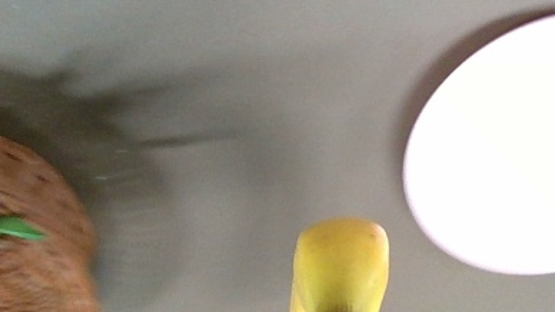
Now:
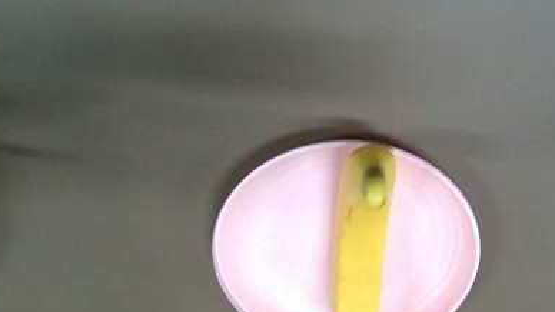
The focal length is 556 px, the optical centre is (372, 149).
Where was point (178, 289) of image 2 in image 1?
hidden
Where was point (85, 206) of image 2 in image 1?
[257, 182]
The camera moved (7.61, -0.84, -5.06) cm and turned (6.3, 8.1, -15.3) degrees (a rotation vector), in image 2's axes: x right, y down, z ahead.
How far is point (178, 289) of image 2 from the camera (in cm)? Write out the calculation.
Same point in image 1: hidden, so can't triangulate
Depth: about 45.2 cm
